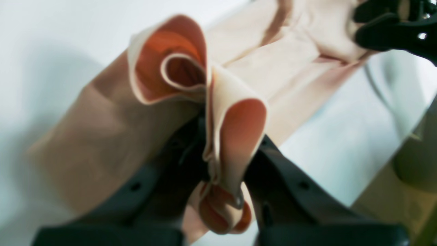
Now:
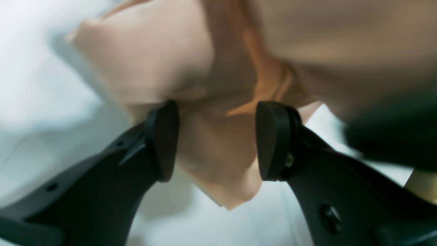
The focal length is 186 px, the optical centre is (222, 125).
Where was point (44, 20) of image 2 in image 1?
[131, 30]
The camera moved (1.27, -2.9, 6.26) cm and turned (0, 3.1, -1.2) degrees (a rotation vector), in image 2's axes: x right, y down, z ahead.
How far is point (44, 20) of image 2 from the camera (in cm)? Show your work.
Same point in image 1: (131, 30)
Lens distortion: small
Corrected for the turn = (131, 30) rotated by (0, -3.1, 1.2) degrees = (120, 25)
Parallax in x = 120 − 44 = 76 px
Pixels from centre = 120 − 222 = -102 px
Depth = (focal length × move right − pixels from centre × move ahead) / parallax = (186 × 1.27 − (-102) × 6.26) / 76 = (236.22 − (-638.52)) / 76 = 874.74 / 76 = 11.5 cm
